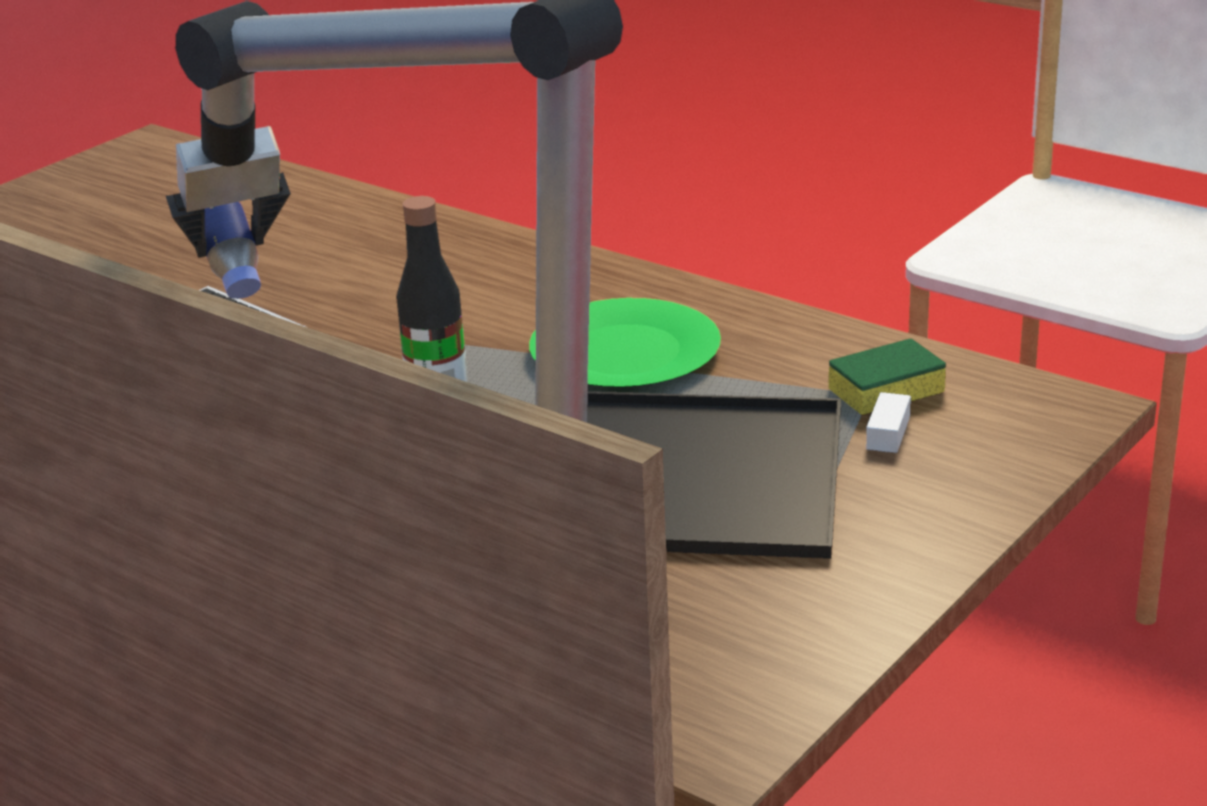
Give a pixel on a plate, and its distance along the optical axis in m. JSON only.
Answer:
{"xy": [645, 341], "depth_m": 1.984}

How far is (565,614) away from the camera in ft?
3.912

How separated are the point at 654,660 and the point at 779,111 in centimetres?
350.4

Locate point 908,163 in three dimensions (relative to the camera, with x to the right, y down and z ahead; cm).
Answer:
(67.6, -52.9, 422.6)

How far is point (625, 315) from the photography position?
2028 millimetres

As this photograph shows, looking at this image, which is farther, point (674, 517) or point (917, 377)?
point (917, 377)

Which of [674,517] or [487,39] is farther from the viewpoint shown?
[674,517]

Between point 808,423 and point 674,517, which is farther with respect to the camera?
point 808,423

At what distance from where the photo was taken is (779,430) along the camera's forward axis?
71.34 inches

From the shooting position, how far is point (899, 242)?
3866mm

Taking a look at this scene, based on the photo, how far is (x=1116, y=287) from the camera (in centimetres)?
260.6

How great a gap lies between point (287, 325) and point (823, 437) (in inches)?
26.72

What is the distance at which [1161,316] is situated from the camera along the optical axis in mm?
2524

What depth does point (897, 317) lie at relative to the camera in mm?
3572

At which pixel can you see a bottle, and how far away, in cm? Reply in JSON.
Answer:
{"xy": [232, 249], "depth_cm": 161.3}

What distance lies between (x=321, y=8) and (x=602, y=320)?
3.646m

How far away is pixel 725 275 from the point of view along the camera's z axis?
376.6cm

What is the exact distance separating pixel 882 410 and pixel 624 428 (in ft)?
0.803

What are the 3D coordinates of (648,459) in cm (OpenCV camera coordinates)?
(2.6, 3.2, 109.7)
